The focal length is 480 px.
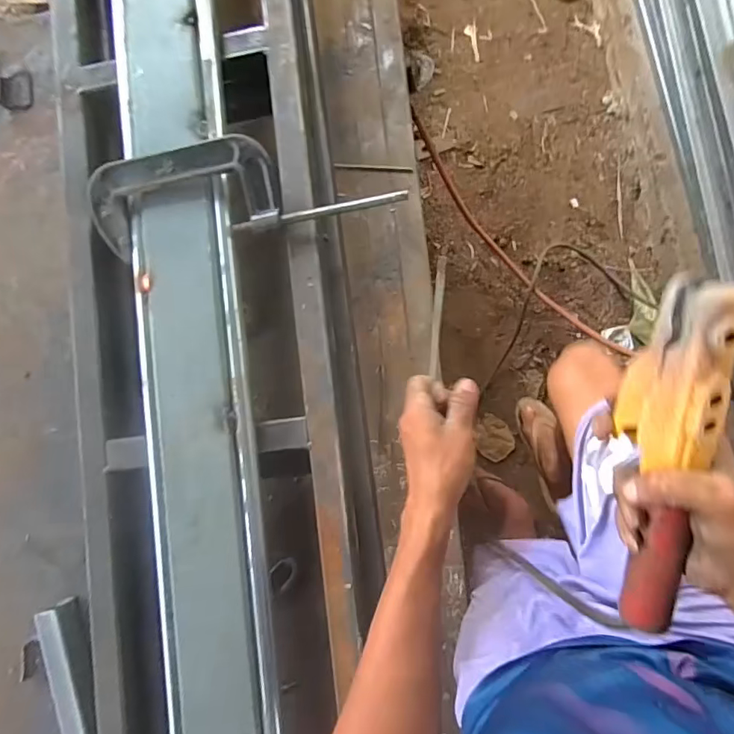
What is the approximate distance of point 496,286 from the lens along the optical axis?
1.42 meters

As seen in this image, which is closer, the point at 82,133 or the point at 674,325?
the point at 674,325

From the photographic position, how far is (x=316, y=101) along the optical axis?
0.66 meters

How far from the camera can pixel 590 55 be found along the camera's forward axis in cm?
138.5

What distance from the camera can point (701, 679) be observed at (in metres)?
0.43

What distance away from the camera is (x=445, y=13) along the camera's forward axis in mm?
1500

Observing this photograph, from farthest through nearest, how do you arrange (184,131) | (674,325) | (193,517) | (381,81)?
(381,81), (184,131), (193,517), (674,325)

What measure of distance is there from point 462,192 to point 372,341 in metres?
0.93

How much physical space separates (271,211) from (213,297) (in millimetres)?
127

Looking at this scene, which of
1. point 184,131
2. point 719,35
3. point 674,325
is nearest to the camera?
point 674,325

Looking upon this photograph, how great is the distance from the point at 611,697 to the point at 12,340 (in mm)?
957

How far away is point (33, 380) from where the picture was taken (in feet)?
2.69

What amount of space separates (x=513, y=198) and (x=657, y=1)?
55.1 centimetres

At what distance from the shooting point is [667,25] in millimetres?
1107

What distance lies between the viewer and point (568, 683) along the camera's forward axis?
403mm

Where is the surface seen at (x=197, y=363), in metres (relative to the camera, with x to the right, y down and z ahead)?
(-0.204, -0.005, 0.588)

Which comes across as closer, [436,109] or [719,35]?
[719,35]

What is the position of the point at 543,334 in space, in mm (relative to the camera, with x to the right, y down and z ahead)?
(515, -96, 1376)

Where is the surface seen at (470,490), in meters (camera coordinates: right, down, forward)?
(0.287, 0.338, 1.320)

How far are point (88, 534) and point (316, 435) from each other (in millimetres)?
323

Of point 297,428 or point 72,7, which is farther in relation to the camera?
point 72,7

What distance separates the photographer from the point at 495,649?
57.6 centimetres

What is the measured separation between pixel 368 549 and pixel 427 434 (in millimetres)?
244
